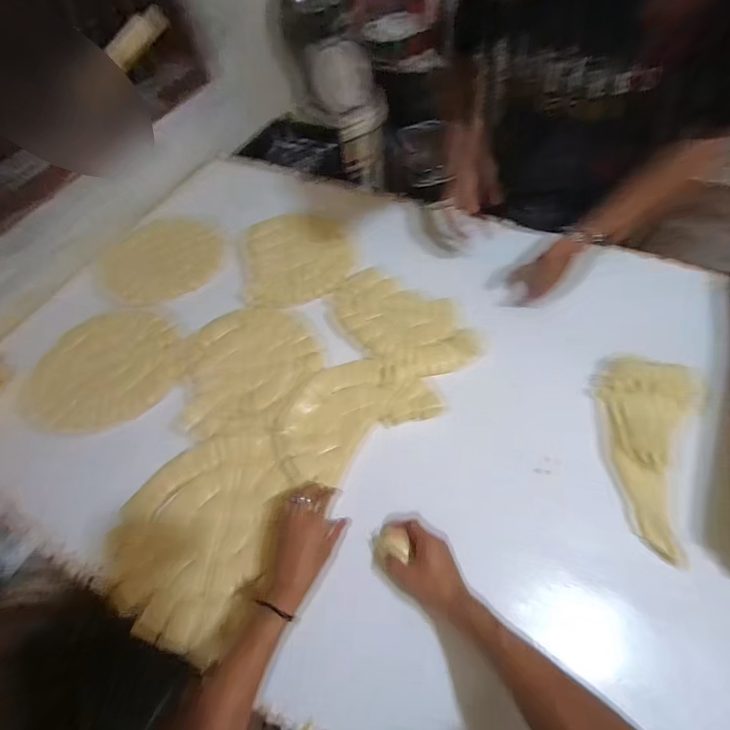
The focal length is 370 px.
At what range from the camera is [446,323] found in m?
0.735

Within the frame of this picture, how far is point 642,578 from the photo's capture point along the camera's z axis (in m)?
0.512

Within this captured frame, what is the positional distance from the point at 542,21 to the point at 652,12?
14.4cm

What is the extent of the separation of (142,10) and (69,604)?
46.73 inches

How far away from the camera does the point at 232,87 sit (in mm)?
1096

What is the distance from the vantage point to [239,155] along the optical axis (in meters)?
1.186

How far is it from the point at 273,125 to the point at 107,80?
51.4 cm

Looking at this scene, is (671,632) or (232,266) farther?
(232,266)

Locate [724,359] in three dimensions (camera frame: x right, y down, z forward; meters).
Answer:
(0.615, -0.009, 0.630)

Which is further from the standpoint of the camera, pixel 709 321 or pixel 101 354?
pixel 101 354

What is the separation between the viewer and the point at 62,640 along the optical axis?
487 millimetres

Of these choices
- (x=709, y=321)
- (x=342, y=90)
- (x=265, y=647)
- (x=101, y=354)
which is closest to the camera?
(x=265, y=647)

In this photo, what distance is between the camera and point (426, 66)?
1.315 meters

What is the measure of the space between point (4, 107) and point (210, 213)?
16.42 inches

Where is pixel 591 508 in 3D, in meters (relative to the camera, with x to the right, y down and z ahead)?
(0.339, 0.215, 0.552)

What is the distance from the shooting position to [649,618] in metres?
0.502

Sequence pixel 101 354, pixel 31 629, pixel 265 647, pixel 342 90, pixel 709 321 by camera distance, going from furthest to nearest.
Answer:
1. pixel 342 90
2. pixel 101 354
3. pixel 709 321
4. pixel 31 629
5. pixel 265 647

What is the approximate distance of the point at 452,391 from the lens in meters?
0.650

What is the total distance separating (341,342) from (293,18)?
1.141m

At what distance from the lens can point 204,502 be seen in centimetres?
56.8

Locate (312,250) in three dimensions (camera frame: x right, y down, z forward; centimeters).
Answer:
(-12.1, -26.3, 84.7)

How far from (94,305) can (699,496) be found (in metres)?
1.170

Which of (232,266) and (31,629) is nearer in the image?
(31,629)
